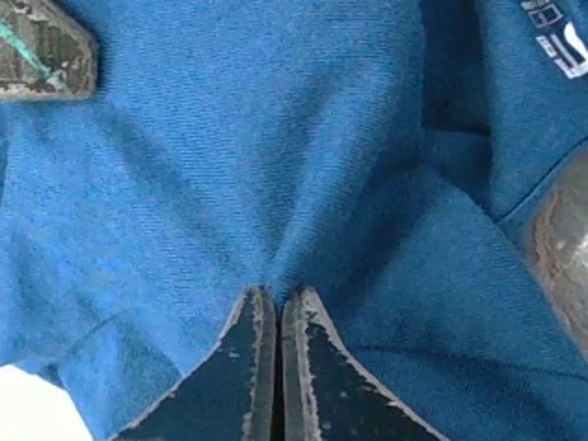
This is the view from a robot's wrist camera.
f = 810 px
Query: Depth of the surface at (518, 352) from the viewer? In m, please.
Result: 0.157
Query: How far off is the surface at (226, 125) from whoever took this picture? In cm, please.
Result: 15.0
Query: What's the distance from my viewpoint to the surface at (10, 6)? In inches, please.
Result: 6.0
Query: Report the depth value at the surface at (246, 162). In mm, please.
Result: 147
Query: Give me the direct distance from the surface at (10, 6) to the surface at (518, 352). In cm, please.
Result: 11.9
